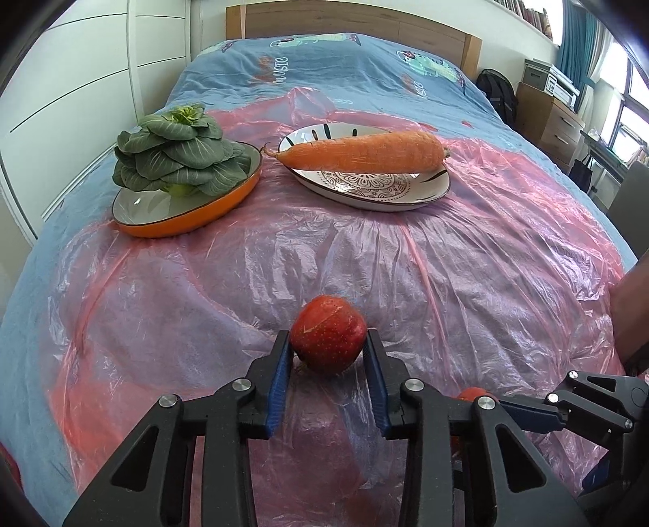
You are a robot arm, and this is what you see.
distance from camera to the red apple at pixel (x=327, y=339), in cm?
10.0
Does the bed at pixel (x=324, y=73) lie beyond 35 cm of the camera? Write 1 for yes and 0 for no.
1
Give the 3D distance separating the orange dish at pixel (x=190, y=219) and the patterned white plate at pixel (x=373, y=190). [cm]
17.3
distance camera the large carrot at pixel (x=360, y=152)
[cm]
21.0
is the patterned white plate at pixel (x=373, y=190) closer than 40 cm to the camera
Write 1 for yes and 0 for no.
1
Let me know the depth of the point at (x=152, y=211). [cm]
18.8
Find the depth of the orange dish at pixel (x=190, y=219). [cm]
17.1
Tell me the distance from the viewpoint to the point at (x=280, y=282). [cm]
14.5
